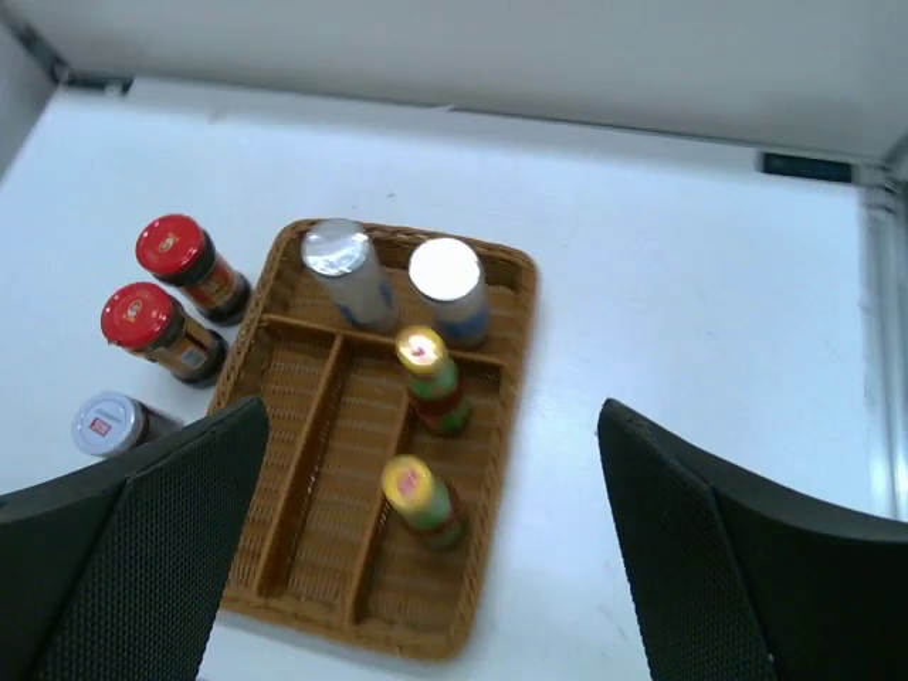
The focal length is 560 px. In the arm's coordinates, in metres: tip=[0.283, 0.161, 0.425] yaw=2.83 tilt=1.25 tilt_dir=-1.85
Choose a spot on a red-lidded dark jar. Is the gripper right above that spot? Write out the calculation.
Red-lidded dark jar: pixel (144, 319)
Spot straight below the gripper: (483, 515)
Gap right in the image ≈ -0.300 m
Gap up in the image ≈ 0.161 m
Image right, in the arm's axes = (cos(yaw), sin(yaw)) = (cos(2.83), sin(2.83)) = (-0.952, 0.307)
Image up, in the arm's axes = (-sin(yaw), cos(yaw)) = (-0.307, -0.952)
Move = gap right × image right + gap up × image up = -0.300 × (-0.952, 0.307) + 0.161 × (-0.307, -0.952) = (0.236, -0.245) m
Goal = tip + move = (0.283, 0.161) + (0.236, -0.245) = (0.519, -0.084) m
Length of the move = √(0.236² + (-0.245)²) = 0.340 m
Lined up (within 0.02 m)? 0.340 ≥ 0.02, so no
